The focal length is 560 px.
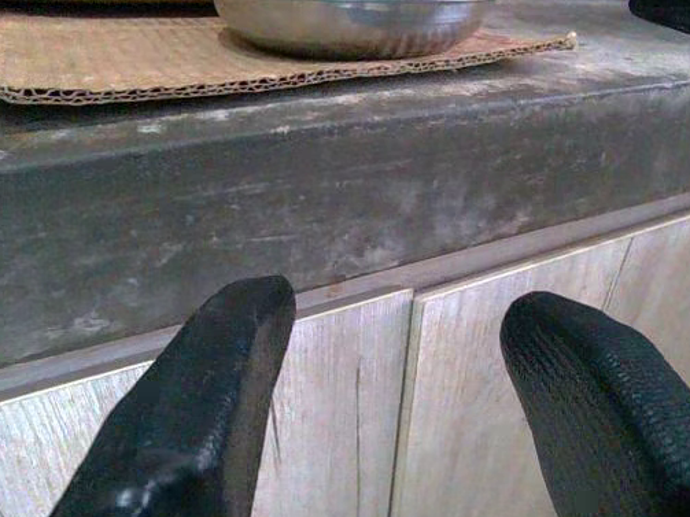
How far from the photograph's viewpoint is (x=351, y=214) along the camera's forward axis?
0.762 ft

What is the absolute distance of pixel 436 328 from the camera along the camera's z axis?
288mm

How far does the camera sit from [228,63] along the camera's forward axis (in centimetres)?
24.8

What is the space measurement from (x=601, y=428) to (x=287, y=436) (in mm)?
237

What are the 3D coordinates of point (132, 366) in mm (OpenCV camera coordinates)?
(-85, 44, 229)

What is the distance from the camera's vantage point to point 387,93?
236 millimetres

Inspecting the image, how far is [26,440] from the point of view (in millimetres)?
227

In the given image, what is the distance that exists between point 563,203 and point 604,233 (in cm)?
5.4

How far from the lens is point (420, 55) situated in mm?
260

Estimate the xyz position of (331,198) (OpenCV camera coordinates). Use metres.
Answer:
(-0.006, -0.024, 0.224)

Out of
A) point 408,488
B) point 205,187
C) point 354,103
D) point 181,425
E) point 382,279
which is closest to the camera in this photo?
point 181,425

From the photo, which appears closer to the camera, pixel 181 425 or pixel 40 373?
pixel 181 425

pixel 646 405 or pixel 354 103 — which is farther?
pixel 354 103

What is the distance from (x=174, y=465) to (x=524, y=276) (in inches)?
10.53

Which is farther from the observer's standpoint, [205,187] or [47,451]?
[47,451]

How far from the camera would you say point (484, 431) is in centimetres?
36.3

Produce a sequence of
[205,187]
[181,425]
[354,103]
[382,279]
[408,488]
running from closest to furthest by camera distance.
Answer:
[181,425] < [205,187] < [354,103] < [382,279] < [408,488]

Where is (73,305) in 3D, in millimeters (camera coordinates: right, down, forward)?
(-97, 17, 204)

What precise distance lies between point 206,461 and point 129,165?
14.9 centimetres

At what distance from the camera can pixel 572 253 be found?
308 millimetres

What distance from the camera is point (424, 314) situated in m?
0.28

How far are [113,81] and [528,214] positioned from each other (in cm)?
19.5

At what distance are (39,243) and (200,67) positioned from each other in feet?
0.33
